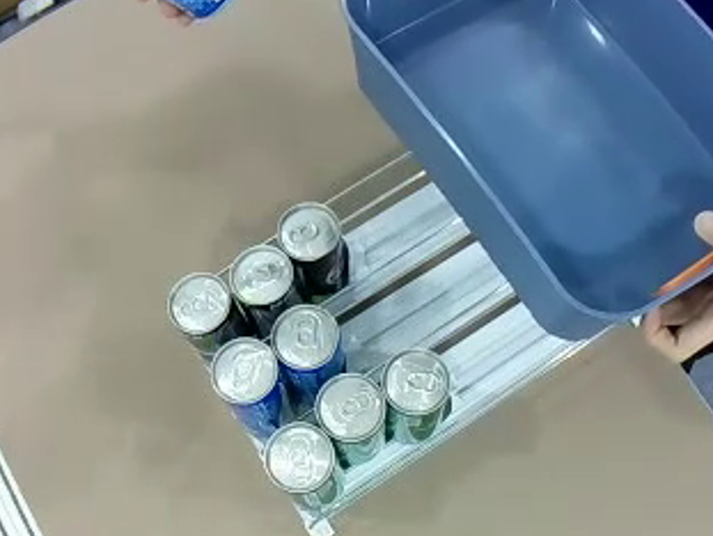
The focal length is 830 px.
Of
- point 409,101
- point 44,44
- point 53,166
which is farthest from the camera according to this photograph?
point 44,44

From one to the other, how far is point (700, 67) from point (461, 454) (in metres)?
0.391

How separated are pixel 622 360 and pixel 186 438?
413 mm

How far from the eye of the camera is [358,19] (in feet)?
1.761

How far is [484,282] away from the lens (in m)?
0.776

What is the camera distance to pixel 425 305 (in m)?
0.769

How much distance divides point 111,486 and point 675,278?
527 millimetres

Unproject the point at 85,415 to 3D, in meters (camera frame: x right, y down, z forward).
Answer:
(-0.259, 0.136, 0.751)

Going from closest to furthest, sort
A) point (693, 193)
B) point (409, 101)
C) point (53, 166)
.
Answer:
point (409, 101) → point (693, 193) → point (53, 166)

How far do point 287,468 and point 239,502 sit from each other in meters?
0.156

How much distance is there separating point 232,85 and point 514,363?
420 mm

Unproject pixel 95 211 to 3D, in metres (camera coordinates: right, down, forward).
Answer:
(-0.270, -0.062, 0.831)

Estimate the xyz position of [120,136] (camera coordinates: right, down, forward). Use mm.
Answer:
(-253, -145, 863)

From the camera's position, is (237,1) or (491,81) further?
(237,1)

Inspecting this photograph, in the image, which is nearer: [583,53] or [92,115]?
[583,53]

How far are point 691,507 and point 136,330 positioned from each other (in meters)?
0.550

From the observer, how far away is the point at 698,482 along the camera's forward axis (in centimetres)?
70.0

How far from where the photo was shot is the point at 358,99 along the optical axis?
86.4 centimetres

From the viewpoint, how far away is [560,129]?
0.571m

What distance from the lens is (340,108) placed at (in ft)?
2.825

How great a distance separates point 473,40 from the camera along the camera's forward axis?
0.599 metres

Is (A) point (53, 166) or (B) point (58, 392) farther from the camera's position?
(A) point (53, 166)

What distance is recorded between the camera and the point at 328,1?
3.010ft
